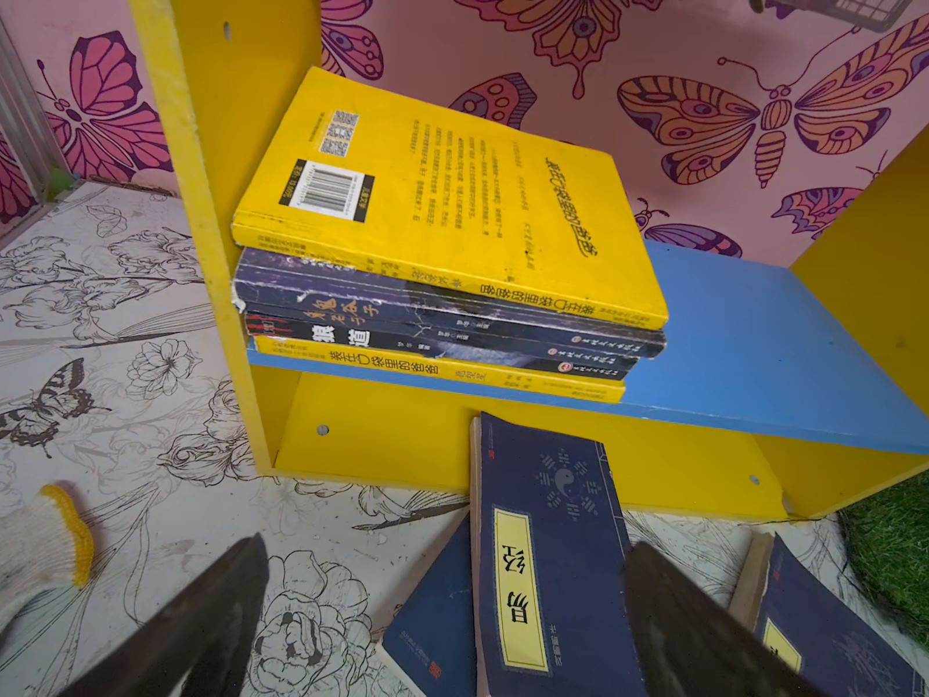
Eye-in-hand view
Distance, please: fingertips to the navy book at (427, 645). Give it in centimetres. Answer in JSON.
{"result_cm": 19.6}
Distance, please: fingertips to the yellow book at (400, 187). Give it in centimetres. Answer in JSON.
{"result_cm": 16.2}
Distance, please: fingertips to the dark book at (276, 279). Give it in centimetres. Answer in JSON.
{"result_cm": 12.4}
